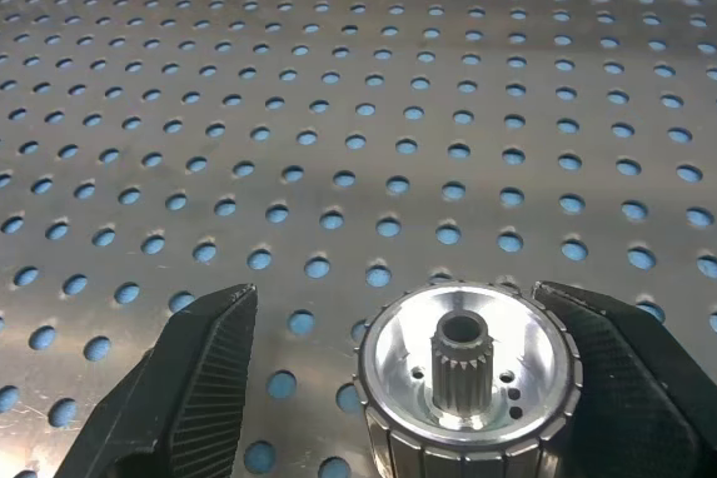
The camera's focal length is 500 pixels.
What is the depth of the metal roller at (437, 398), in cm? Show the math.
Physical size: about 3.3 cm
Opposite edges: (358, 392), (574, 410)
Size in the image = sqrt((574 - 358)^2 + (410 - 392)^2) = 217 px
Depth = focal length * physical size / size in the image = 500 * 3.3 / 217 = 7.6 cm
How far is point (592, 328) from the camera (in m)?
0.084
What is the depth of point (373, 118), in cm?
16.4
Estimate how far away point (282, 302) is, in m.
0.123
